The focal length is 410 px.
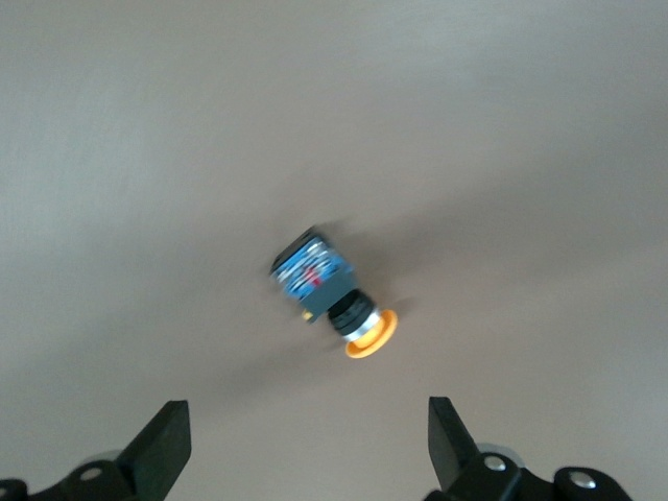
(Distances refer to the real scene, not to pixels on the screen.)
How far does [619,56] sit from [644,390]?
238 millimetres

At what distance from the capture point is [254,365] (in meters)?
0.273

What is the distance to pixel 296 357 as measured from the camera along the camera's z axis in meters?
0.274

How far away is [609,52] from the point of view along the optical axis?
0.227 metres

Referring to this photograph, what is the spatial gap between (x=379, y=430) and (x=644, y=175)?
0.804 feet

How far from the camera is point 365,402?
0.946 feet

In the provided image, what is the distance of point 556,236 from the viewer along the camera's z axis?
0.259 meters

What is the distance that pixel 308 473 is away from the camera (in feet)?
0.999

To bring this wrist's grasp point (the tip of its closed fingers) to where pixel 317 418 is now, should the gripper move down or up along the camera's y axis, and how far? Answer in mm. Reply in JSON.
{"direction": "down", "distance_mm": 55}

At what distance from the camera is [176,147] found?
0.746ft

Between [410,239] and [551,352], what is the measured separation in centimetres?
13.6

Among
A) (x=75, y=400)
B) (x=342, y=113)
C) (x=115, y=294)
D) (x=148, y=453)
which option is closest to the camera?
(x=148, y=453)

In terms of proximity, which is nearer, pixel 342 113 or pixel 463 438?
pixel 463 438

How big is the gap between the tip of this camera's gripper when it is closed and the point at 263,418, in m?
0.140

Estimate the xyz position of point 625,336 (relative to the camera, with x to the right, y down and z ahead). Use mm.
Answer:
(206, 58, 286)

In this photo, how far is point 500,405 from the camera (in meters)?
0.297

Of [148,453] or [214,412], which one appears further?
[214,412]

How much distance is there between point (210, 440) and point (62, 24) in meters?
0.270

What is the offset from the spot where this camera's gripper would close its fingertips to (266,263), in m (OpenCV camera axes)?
(-0.034, -0.057, 0.088)

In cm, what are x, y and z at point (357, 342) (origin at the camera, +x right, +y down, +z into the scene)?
(1.2, 5.2, 24.1)

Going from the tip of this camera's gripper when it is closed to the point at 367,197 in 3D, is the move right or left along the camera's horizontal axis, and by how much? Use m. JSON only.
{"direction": "right", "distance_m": 0.029}

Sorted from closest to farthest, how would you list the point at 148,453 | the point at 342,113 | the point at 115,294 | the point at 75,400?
1. the point at 148,453
2. the point at 342,113
3. the point at 115,294
4. the point at 75,400

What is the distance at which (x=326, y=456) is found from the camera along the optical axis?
0.986 feet

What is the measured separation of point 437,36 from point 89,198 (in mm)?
217

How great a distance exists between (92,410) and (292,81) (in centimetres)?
25.3

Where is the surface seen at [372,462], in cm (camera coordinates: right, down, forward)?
(2.6, 15.8, 30.5)

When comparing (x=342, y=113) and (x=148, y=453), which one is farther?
(x=342, y=113)
